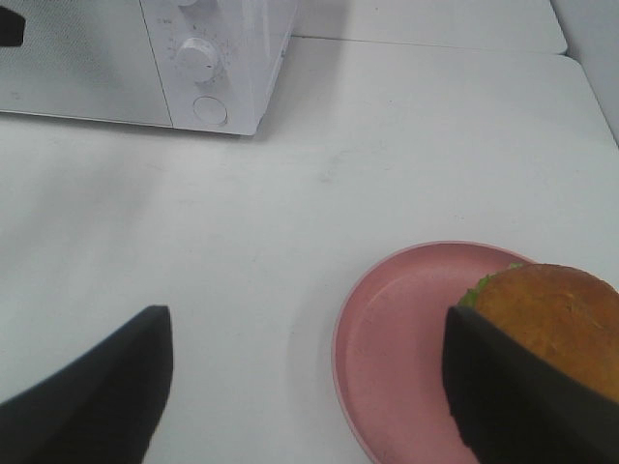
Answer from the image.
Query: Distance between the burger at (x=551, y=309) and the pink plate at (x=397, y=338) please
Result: ~4.6 in
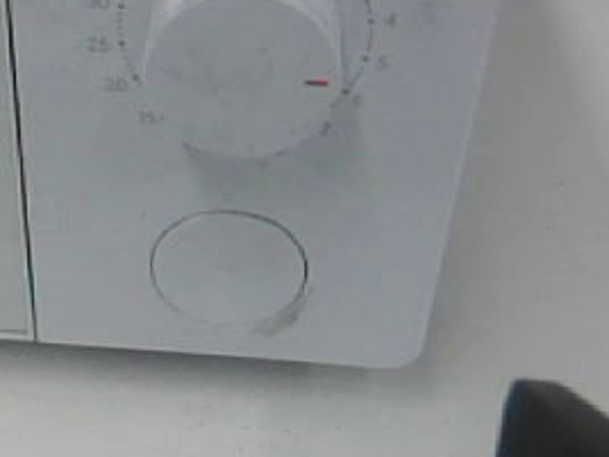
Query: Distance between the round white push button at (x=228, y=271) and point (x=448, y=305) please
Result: ~3.4 in
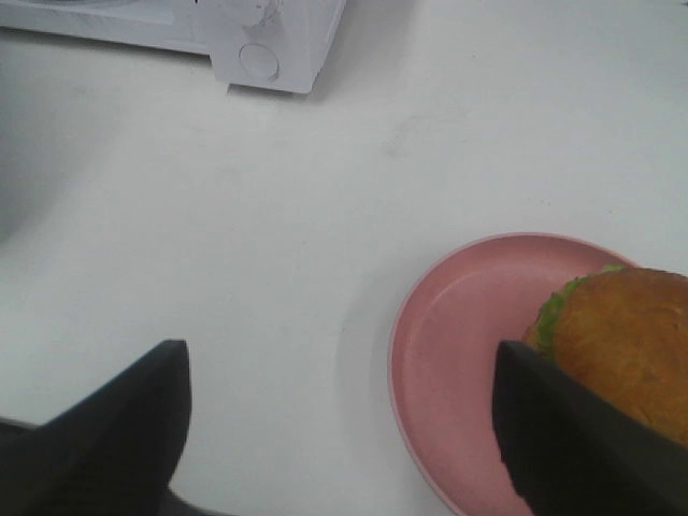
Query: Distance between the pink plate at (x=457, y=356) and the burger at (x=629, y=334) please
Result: ~4.3 in
